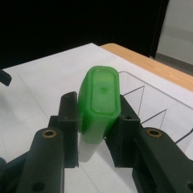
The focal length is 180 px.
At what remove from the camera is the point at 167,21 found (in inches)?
70.84

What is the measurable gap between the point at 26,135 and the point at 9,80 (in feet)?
0.383

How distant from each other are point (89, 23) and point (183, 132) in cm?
109.3

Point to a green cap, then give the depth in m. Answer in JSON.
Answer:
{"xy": [99, 103], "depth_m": 0.081}

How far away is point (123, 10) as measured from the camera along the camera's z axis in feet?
4.382

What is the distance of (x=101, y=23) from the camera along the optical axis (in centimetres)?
124.4

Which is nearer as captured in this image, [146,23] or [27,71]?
[27,71]

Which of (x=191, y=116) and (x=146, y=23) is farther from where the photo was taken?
(x=146, y=23)

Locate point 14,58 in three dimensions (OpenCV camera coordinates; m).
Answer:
(-0.454, -0.211, 0.913)

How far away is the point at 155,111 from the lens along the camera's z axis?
260 mm

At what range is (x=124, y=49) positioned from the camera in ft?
2.170

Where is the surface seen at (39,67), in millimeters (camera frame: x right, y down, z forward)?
(-171, -88, 508)

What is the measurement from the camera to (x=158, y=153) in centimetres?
6.3

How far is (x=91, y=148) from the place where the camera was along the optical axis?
117 mm

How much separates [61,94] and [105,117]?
337 millimetres

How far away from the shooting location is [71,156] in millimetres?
80

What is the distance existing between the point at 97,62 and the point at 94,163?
0.340 m

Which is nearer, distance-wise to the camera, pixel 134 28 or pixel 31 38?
pixel 31 38
